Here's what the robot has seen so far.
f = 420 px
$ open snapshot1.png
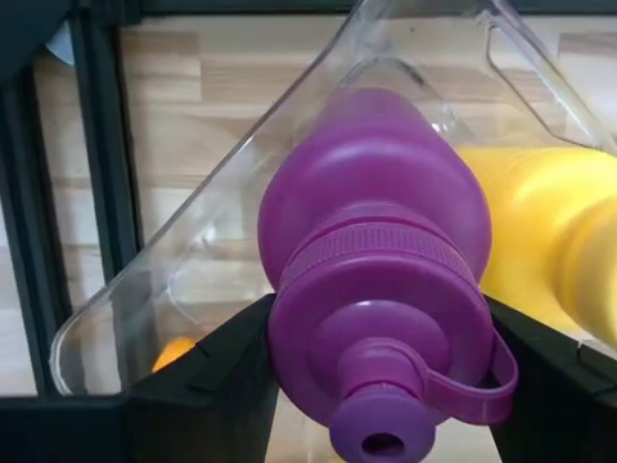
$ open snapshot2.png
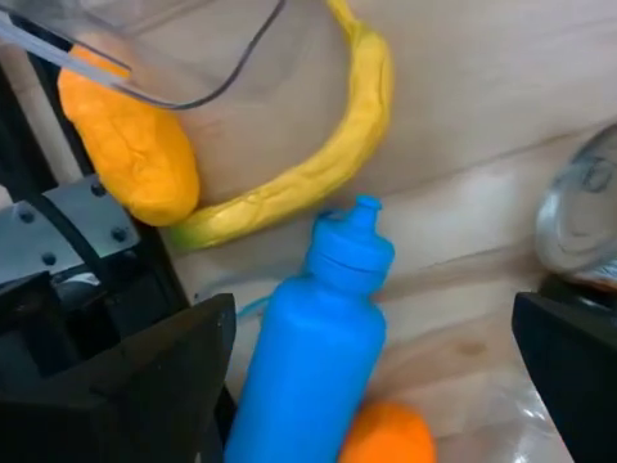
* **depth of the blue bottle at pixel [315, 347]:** 23 cm
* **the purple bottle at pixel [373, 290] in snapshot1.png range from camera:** 8 cm
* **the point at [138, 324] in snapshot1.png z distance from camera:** 30 cm
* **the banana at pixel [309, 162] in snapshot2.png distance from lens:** 24 cm
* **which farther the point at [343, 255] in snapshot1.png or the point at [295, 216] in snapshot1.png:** The point at [295, 216] in snapshot1.png
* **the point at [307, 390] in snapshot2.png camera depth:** 23 cm
